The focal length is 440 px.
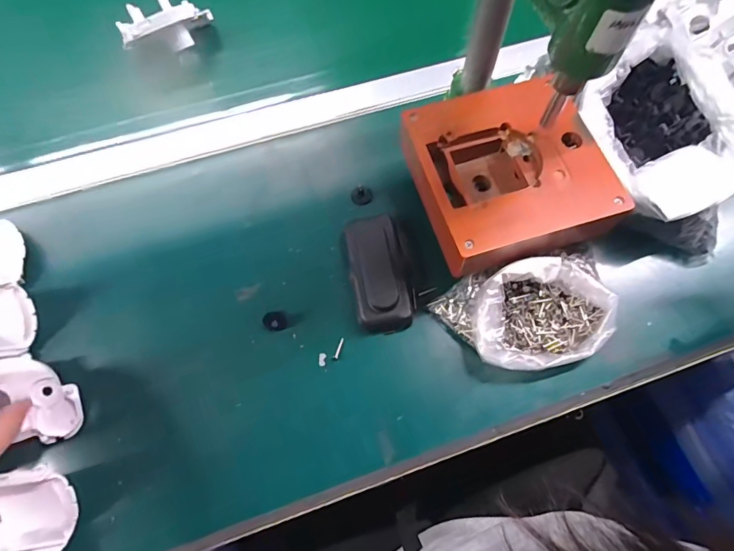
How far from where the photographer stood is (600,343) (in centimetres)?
35.5

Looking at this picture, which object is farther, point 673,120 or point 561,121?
point 673,120

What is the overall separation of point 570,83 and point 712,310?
265 mm

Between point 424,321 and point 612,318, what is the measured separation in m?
0.157

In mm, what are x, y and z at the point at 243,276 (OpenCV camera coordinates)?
(-114, 1, 409)

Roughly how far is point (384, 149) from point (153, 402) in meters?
0.314

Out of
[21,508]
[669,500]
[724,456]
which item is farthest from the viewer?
[669,500]

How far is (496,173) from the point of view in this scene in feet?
1.295

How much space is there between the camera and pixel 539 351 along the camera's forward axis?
0.363 metres

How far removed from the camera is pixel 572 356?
353 mm

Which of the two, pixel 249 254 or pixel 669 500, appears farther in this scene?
pixel 669 500

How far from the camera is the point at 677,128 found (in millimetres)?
426

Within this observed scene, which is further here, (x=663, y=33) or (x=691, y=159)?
(x=663, y=33)

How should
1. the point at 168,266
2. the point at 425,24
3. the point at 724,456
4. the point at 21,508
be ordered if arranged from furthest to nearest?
the point at 724,456, the point at 425,24, the point at 168,266, the point at 21,508

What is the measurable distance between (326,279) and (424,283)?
90 mm

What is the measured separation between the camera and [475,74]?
0.399 m

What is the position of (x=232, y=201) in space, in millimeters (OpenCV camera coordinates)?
(-134, -74, 439)

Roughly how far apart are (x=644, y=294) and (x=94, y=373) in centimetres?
48.4

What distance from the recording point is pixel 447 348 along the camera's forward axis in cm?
37.4

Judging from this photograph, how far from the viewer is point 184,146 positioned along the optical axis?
467 mm

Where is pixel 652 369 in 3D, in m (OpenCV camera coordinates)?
(0.243, 0.080, 0.365)

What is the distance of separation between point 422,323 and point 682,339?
8.88 inches

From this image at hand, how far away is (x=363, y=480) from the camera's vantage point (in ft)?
1.151
